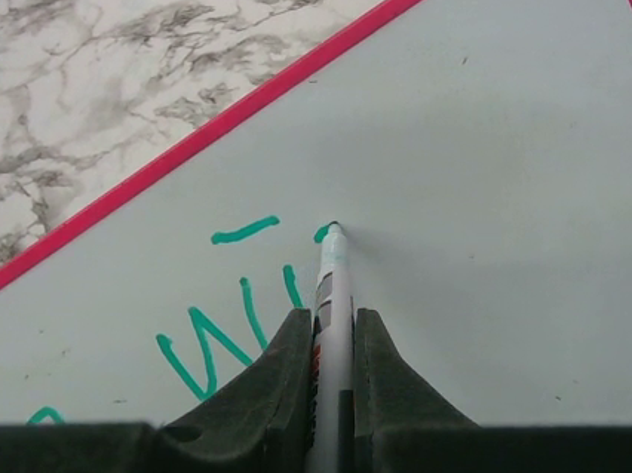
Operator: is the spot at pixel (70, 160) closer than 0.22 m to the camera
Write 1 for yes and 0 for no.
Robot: 0
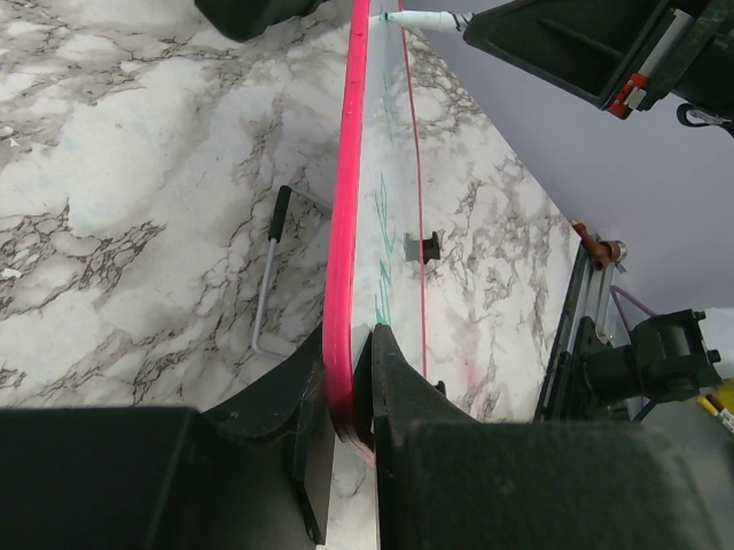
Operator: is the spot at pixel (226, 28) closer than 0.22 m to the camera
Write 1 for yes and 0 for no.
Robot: 0
